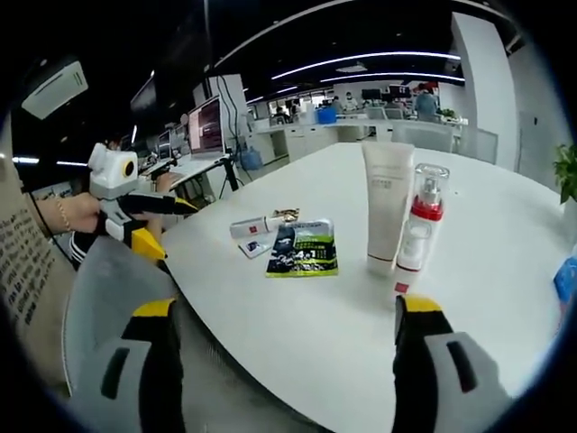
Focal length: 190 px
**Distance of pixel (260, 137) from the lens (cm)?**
366 centimeters.

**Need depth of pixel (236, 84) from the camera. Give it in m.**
3.98 meters.

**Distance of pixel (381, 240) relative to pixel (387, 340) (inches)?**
5 inches.

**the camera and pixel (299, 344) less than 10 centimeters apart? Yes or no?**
No.

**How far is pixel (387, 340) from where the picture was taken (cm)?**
16 centimeters.

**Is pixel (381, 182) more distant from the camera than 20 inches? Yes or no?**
No.

